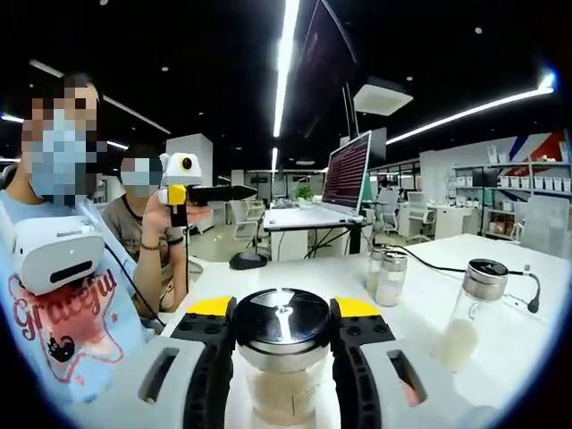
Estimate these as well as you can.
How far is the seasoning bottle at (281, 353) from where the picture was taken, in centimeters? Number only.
7
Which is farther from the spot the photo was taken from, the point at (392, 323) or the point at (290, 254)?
point at (290, 254)
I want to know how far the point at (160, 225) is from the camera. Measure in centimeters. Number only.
32
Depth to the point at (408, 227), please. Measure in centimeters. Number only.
312
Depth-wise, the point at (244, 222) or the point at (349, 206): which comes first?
point at (349, 206)
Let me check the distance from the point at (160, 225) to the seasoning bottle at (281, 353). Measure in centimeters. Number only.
35
